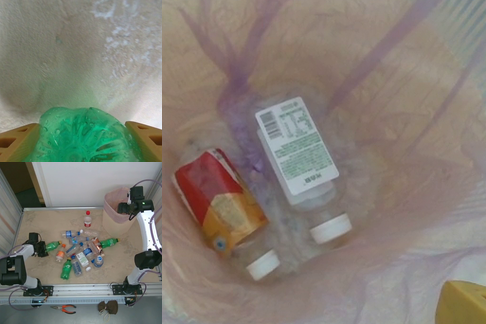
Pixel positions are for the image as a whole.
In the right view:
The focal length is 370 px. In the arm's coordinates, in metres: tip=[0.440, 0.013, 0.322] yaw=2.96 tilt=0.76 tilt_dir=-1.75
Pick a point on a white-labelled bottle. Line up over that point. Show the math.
White-labelled bottle: at (297, 152)
Spot straight below the gripper: (280, 280)
Error right in the picture ≈ 0.017 m
Error up in the picture ≈ 0.124 m
Picture right, in the arm's axes = (cos(yaw), sin(yaw)) = (cos(2.96), sin(2.96)) = (-0.984, 0.181)
Picture up, in the arm's axes = (-sin(yaw), cos(yaw)) = (-0.181, -0.984)
Move = error right × picture right + error up × picture up = 0.017 × (-0.984, 0.181) + 0.124 × (-0.181, -0.984) = (-0.039, -0.119) m
Target = tip + move = (0.440, 0.013) + (-0.039, -0.119) = (0.401, -0.106) m
Length of the move = √((-0.039)² + (-0.119)²) = 0.125 m
Lined up before the move (within 0.02 m)? 0.125 ≥ 0.02, so no
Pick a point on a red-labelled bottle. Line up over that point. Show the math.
Red-labelled bottle: at (220, 199)
Spot straight below the gripper: (280, 280)
Error right in the picture ≈ -0.057 m
Error up in the picture ≈ 0.073 m
Picture right, in the arm's axes = (cos(yaw), sin(yaw)) = (cos(2.96), sin(2.96)) = (-0.984, 0.181)
Picture up, in the arm's axes = (-sin(yaw), cos(yaw)) = (-0.181, -0.984)
Move = error right × picture right + error up × picture up = -0.057 × (-0.984, 0.181) + 0.073 × (-0.181, -0.984) = (0.043, -0.082) m
Target = tip + move = (0.440, 0.013) + (0.043, -0.082) = (0.483, -0.069) m
Length of the move = √(0.043² + (-0.082)²) = 0.093 m
Lined up before the move (within 0.02 m)? 0.093 ≥ 0.02, so no
